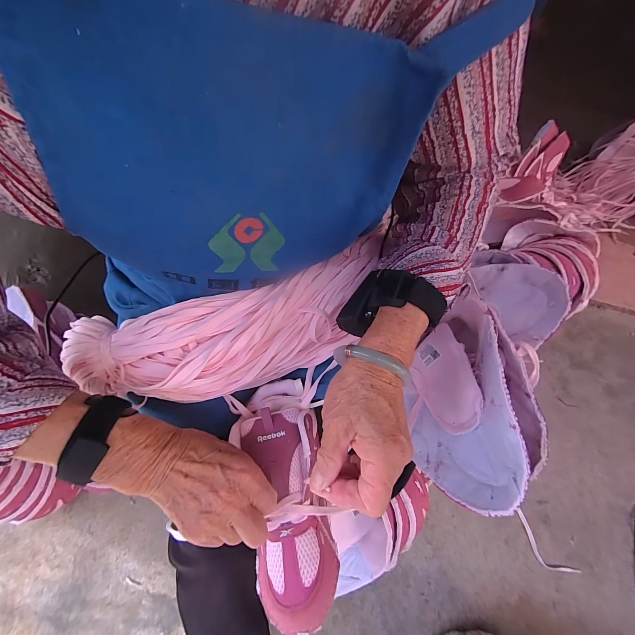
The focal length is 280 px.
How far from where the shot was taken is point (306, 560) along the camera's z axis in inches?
10.43

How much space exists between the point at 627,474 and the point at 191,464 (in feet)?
3.113

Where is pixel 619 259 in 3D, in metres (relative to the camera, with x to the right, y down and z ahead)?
(0.928, -0.177, 0.858)

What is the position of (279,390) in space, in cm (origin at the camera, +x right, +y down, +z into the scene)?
(-4.8, 9.3, 35.8)

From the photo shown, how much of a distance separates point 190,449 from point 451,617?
66.1 centimetres

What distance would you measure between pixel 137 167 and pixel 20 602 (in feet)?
2.819

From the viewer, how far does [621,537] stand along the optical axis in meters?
0.591

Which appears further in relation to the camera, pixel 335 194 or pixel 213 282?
pixel 213 282

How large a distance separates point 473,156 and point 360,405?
0.207 meters

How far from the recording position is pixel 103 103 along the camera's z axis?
0.141 metres

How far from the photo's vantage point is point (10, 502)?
499 millimetres

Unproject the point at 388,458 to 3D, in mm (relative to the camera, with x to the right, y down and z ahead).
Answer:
(46, 93, 183)

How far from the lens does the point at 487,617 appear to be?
539mm

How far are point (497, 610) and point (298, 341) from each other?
697mm

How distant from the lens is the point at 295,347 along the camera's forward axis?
1.006 feet

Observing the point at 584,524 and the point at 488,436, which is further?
the point at 584,524

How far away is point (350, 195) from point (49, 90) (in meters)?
0.180

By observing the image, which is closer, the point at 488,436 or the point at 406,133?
the point at 406,133

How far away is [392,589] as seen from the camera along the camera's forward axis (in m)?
0.555

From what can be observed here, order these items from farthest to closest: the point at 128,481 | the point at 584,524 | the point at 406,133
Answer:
the point at 584,524
the point at 128,481
the point at 406,133

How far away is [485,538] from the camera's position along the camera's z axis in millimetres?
583

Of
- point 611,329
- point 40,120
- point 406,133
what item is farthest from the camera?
point 611,329

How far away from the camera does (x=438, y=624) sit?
1.758 feet
